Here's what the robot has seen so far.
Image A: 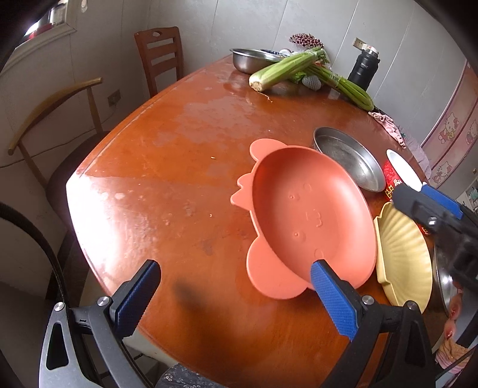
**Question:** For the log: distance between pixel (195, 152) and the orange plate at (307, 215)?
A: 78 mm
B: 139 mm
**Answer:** B

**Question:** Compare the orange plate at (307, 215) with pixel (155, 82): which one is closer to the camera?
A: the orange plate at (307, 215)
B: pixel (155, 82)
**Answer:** A

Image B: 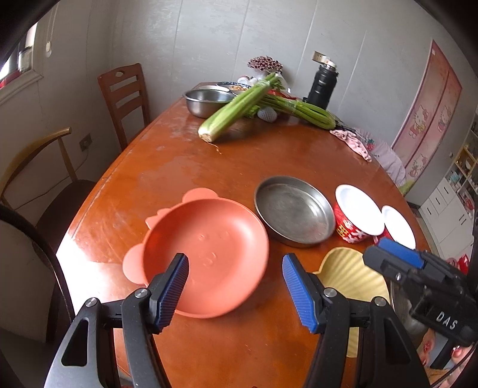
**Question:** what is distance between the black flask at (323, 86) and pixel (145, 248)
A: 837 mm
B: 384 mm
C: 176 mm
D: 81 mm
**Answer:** A

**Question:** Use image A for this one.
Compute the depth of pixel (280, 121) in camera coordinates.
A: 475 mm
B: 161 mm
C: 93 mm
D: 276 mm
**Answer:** D

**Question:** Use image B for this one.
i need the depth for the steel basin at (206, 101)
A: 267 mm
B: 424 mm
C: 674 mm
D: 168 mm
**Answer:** B

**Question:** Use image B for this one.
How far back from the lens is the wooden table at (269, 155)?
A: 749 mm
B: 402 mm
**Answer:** B

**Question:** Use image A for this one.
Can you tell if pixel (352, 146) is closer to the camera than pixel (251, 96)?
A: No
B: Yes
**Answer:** B

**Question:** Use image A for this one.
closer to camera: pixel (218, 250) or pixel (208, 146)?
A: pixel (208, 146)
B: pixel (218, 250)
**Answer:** B

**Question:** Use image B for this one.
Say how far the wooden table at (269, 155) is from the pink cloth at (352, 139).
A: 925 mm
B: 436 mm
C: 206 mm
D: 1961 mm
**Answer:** B

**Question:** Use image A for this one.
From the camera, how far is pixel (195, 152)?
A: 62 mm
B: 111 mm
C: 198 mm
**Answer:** C

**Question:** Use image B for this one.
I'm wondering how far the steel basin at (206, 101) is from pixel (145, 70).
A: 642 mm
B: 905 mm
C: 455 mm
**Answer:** B

